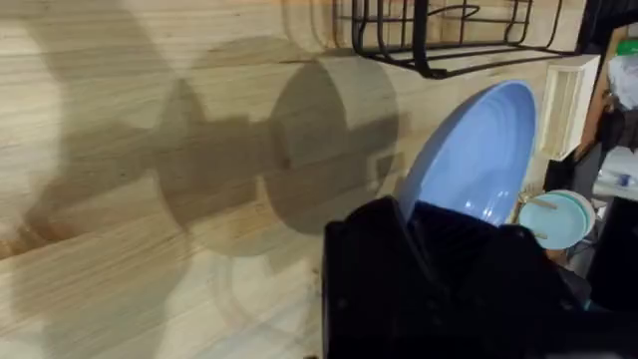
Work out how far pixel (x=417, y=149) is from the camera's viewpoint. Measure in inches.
17.9in
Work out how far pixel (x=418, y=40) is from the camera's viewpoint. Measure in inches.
9.7in
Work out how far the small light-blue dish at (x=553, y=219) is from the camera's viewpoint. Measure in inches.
29.0in
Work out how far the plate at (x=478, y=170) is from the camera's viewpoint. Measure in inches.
9.9in
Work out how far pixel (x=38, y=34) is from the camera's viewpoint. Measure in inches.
7.4in
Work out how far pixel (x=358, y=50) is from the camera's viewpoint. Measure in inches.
13.2in
